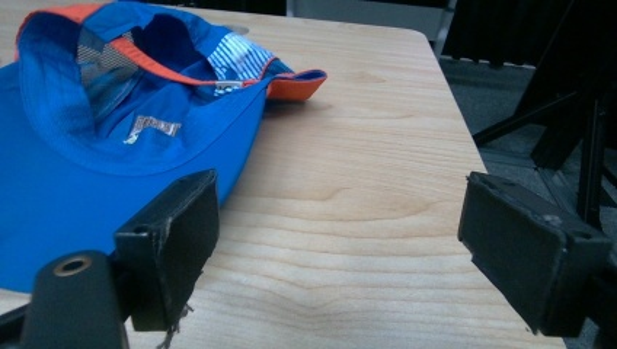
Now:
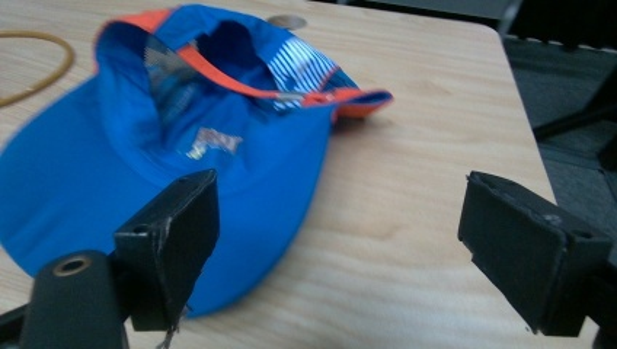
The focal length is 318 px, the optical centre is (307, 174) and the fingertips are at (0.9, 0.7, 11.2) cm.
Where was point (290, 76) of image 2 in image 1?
[230, 67]
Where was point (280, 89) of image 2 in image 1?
[220, 79]
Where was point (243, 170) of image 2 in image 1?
[181, 149]
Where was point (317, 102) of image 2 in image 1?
[255, 84]
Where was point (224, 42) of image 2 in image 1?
[162, 38]
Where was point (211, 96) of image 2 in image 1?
[150, 90]
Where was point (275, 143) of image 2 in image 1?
[213, 120]
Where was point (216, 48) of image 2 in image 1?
[153, 43]
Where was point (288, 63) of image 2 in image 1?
[228, 55]
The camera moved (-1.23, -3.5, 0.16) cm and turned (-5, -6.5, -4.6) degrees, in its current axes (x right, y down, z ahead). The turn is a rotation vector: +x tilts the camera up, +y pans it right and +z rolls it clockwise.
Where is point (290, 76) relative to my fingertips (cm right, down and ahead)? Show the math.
In image 1: (230, 67)
Lens distortion: small
With the camera's turn undone = (230, 67) rotated by (5, 6.5, 4.6) degrees = (275, 33)
Disparity in y = 33 - 76 = -43 px
Pixels from centre = 33 - 174 = -141 px
Depth = (focal length · move down - pixels from centre · move ahead) / disparity = (318 · (-3.5) - (-141) · 0.16) / (-43) = (-1113 - (-22.56)) / (-43) = -1090.44 / (-43) = 25.4 cm
Right of the camera = (x - centre x) · depth / focal length = (290 - 307) · 25.4 / 318 = -1.4 cm
Down from the camera = (y - centre y) · depth / focal length = (76 - 174) · 25.4 / 318 = -7.8 cm
From the fingertips = (right, down, depth) - fingertips = (-1.4, -7.8, 25.4) - (0.9, 0.7, 11.2) = (-2.3, -8.5, 14.2) cm
Would the fingertips close on that exact spot? no
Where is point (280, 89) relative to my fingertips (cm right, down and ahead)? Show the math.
In image 1: (220, 79)
Lens distortion: small
With the camera's turn undone = (220, 79) rotated by (5, 6.5, 4.6) degrees = (265, 45)
Disparity in y = 45 - 89 = -44 px
Pixels from centre = 45 - 174 = -129 px
Depth = (focal length · move down - pixels from centre · move ahead) / disparity = (318 · (-3.5) - (-129) · 0.16) / (-44) = (-1113 - (-20.64)) / (-44) = -1092.36 / (-44) = 24.8 cm
Right of the camera = (x - centre x) · depth / focal length = (280 - 307) · 24.8 / 318 = -2.1 cm
Down from the camera = (y - centre y) · depth / focal length = (89 - 174) · 24.8 / 318 = -6.6 cm
From the fingertips = (right, down, depth) - fingertips = (-2.1, -6.6, 24.8) - (0.9, 0.7, 11.2) = (-3.0, -7.3, 13.6) cm
Would the fingertips close on that exact spot? no
